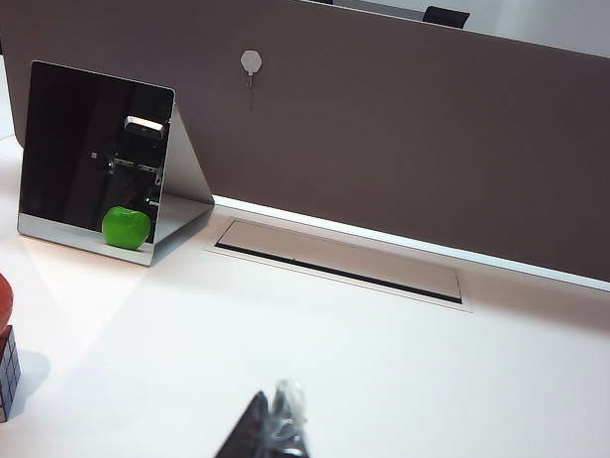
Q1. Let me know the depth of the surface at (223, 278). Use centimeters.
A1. The surface at (223, 278) sits about 61.1 centimeters away.

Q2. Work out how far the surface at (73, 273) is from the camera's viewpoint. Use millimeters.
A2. Close to 571 millimeters.

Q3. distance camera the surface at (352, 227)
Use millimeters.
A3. That's 795 millimeters.

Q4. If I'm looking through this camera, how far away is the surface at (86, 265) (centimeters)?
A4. Estimated at 59.0 centimeters.

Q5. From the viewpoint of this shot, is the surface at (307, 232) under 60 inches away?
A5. yes

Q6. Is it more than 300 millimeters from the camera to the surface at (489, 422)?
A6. yes

